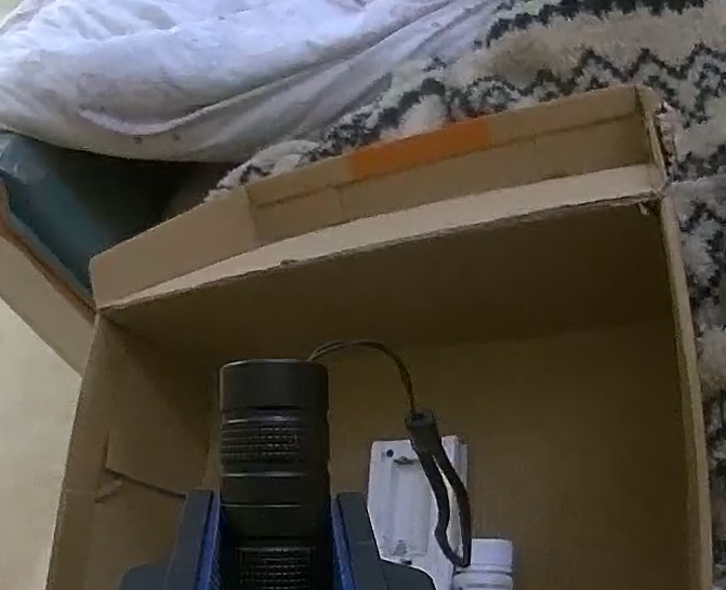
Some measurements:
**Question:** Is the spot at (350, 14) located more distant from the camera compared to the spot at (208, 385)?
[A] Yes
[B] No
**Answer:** [A] Yes

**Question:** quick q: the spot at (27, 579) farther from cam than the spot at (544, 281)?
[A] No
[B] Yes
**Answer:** [B] Yes

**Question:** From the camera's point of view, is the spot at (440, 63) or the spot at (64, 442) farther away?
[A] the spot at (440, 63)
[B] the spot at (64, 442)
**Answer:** [B] the spot at (64, 442)

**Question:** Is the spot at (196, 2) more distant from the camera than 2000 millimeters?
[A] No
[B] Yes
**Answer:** [A] No

